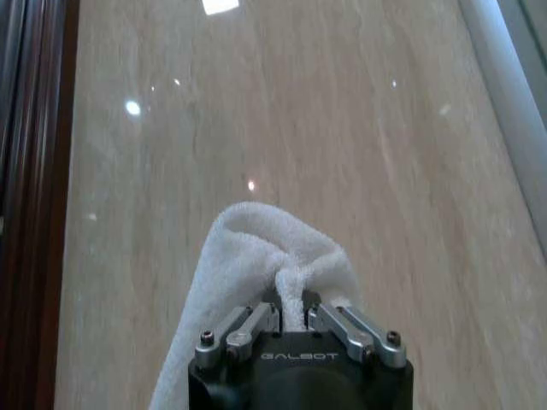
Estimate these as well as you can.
Q1. what depth is the glossy wall tile seen at (342, 102) at
(Unit: cm)
A1. 33.3

Q2. Of the two, the spot at (397, 251) and the towel seen at (255, 247), which one is farther back?
A2. spot at (397, 251)

Q3. Need depth of the spot at (110, 96) from the camera. (Unit: cm)
A3. 35.1

